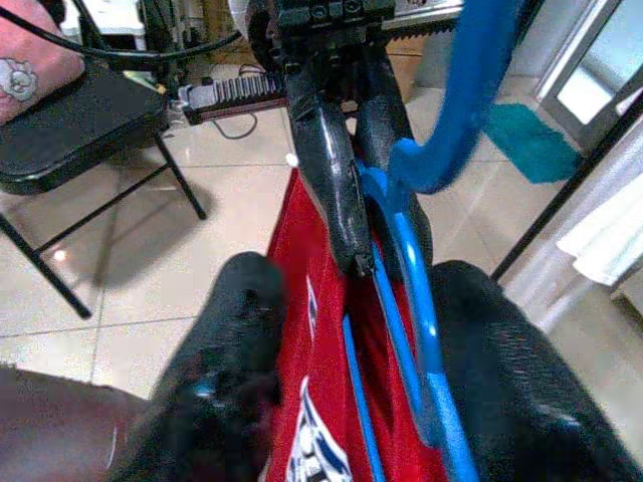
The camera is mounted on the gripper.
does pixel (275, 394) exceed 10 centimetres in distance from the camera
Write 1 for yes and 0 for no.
0
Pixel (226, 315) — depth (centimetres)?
I'd estimate 7.1 centimetres.
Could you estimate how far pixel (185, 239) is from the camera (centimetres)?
Its depth is about 108.1 centimetres.
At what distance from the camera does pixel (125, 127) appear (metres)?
0.836 metres from the camera.
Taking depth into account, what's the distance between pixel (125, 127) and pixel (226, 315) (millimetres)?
~892 millimetres
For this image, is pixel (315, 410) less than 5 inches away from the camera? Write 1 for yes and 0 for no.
0
